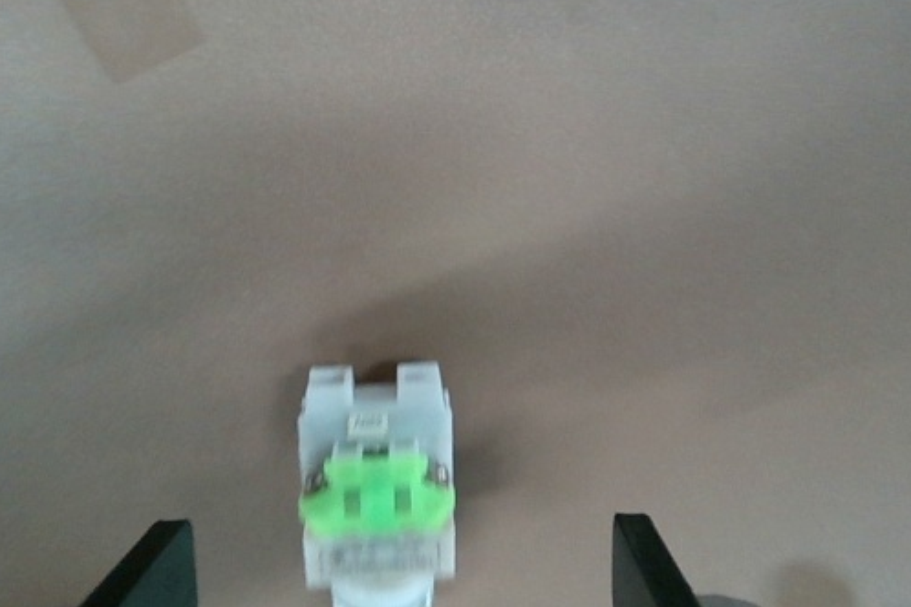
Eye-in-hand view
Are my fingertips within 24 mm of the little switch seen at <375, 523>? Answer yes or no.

yes

